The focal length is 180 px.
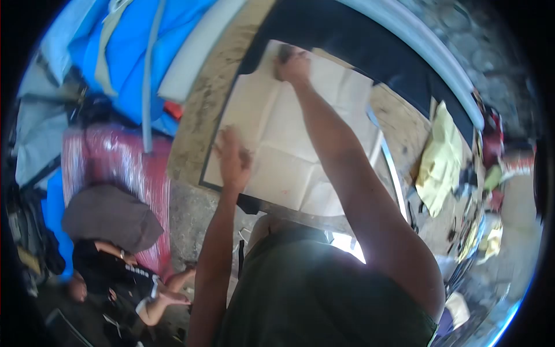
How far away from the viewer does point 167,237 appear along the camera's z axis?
4.439ft

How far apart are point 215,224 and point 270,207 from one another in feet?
0.607

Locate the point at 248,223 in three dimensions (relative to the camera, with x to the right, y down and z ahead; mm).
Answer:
(-238, 363, 1477)

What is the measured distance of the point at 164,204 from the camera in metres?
1.237

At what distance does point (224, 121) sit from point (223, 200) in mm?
229

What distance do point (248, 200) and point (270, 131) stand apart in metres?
0.217

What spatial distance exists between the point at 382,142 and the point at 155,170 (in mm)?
1321

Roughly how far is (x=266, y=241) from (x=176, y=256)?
60.76 inches

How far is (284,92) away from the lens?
0.489 metres

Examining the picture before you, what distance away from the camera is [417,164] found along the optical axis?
0.570 metres

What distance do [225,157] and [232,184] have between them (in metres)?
0.076

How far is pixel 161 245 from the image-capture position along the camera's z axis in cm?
122.6

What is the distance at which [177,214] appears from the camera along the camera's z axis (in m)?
1.466

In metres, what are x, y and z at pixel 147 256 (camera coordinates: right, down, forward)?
(-0.998, 0.588, 1.014)

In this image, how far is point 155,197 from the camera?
42.49 inches

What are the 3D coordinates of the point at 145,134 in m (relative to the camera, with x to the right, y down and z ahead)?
(-0.442, -0.155, 0.461)

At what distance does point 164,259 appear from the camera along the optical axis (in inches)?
51.12

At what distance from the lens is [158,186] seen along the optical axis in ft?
3.643
